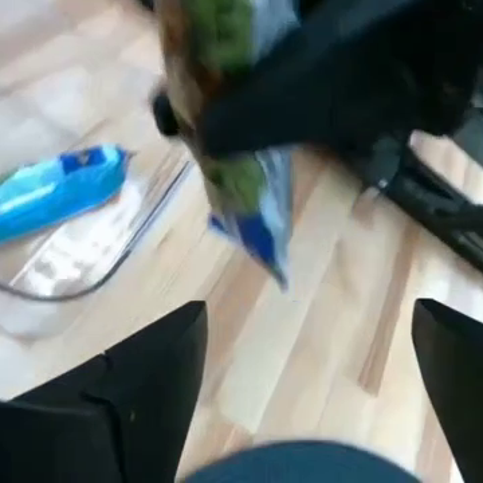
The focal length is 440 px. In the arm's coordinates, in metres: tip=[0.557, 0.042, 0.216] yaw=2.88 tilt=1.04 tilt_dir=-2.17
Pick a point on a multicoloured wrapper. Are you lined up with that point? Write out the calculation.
Multicoloured wrapper: at (54, 188)
Where the gripper would land if lowered straight down: (121, 450)
Error right in the image: about -0.081 m
Error up in the image: about 0.143 m
Image right, in the arm's axes = (cos(yaw), sin(yaw)) = (cos(2.88), sin(2.88)) = (-0.966, 0.259)
Image up, in the arm's axes = (-sin(yaw), cos(yaw)) = (-0.259, -0.966)
Move = error right * image right + error up * image up = -0.081 * (-0.966, 0.259) + 0.143 * (-0.259, -0.966) = (0.041, -0.159) m
New position = tip + move = (0.557, 0.042) + (0.041, -0.159) = (0.598, -0.117) m
Length of the move = sqrt(0.041^2 + (-0.159)^2) = 0.164 m
Lined up (within 0.02 m)? 0.164 >= 0.02, so no
